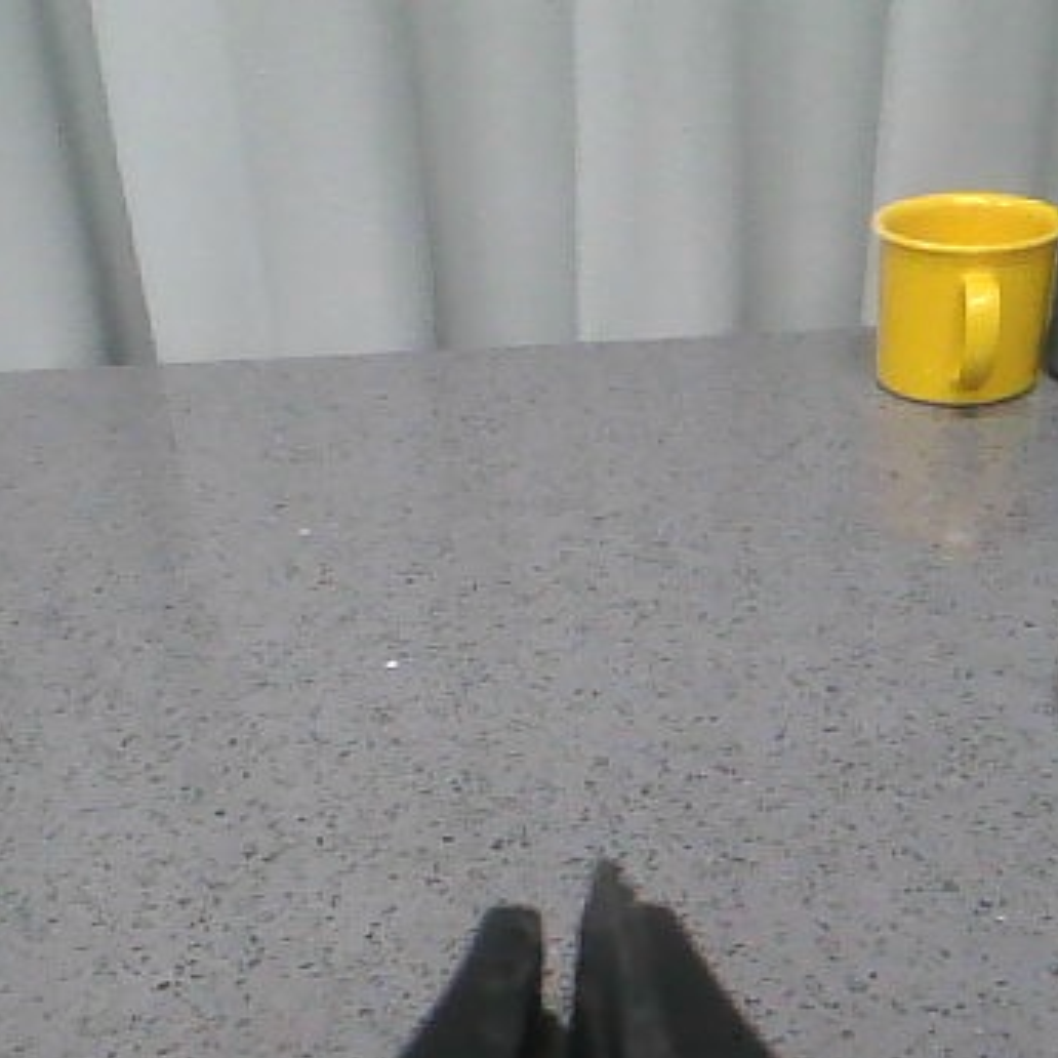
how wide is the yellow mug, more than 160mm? No
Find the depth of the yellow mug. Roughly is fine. About 584mm.
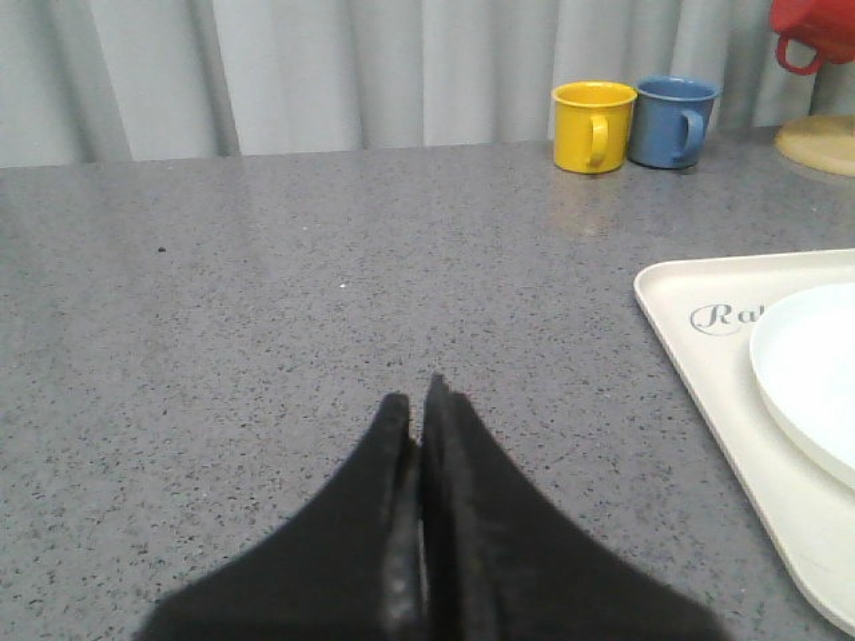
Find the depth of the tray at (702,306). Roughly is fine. About 424mm.
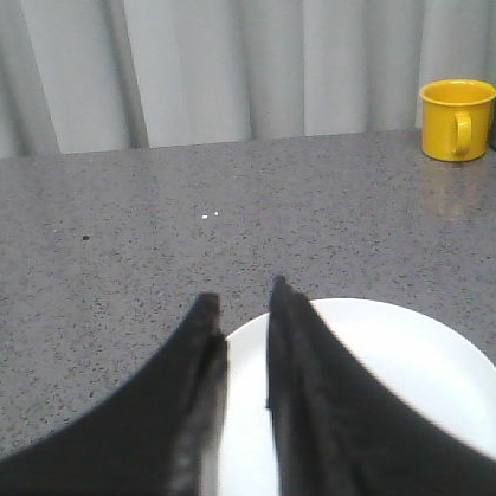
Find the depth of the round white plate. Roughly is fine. About 373mm.
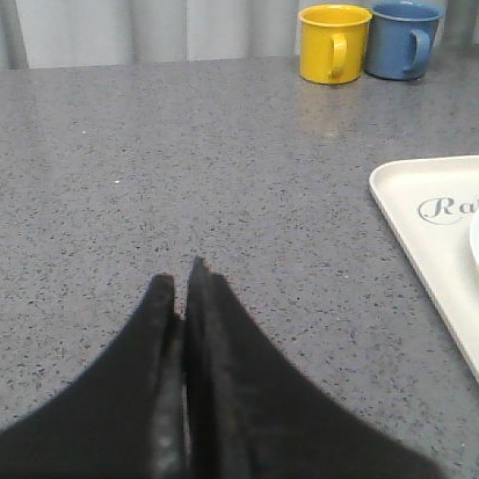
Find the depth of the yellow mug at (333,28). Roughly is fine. About 585mm.
